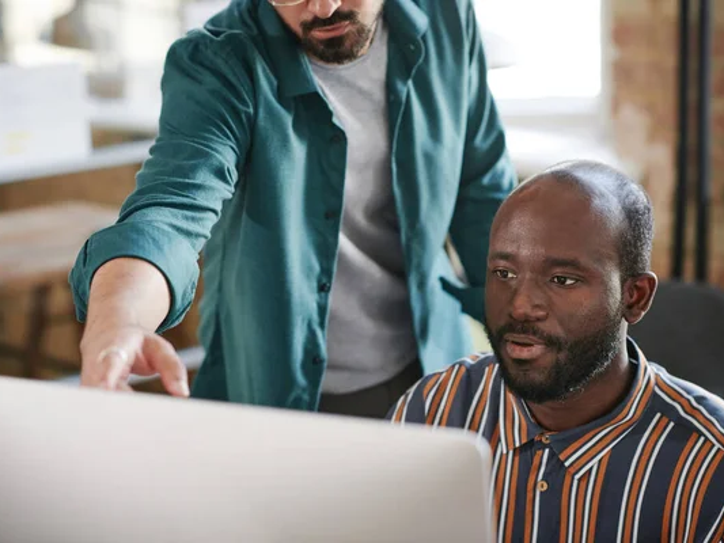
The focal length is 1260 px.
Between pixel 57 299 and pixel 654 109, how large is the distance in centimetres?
213

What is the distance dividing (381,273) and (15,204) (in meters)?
2.59

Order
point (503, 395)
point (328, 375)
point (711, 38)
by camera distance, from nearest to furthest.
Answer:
1. point (503, 395)
2. point (328, 375)
3. point (711, 38)

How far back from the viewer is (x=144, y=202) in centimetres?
130

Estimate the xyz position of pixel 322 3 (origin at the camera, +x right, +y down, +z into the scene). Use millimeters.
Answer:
(-46, -316, 1484)

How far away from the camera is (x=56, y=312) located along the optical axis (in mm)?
4153

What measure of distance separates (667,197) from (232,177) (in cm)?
182

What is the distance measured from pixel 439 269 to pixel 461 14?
0.36 m

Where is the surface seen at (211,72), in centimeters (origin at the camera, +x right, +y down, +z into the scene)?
(-18, -24, 151)

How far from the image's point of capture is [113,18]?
3.80m

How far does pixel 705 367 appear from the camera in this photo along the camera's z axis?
219 cm

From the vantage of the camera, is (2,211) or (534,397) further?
(2,211)

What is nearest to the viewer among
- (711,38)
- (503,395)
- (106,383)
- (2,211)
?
(106,383)

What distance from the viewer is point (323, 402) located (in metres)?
1.77

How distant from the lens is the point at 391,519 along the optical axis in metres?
0.82

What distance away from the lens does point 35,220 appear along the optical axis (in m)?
3.48

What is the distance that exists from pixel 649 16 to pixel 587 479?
1.93m

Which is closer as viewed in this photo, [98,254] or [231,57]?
[98,254]

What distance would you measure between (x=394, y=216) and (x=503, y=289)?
0.42 m

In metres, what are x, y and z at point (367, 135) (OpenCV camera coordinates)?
(0.01, -0.18, 1.68)

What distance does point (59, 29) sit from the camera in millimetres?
3628

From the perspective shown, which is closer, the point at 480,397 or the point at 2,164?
the point at 480,397

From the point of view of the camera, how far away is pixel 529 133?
3.50 m
